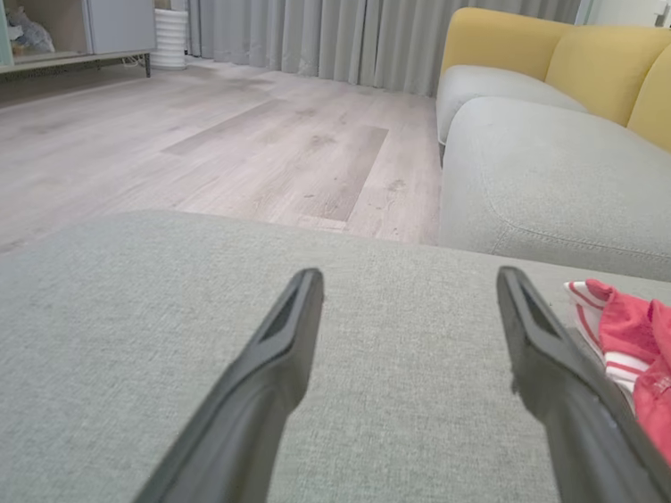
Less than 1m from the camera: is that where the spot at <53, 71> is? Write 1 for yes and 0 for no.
0

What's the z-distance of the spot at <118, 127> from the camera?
180.8cm

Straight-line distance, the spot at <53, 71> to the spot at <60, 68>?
12.1cm

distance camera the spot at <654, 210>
54.8cm

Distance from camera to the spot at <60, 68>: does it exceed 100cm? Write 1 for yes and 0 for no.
1

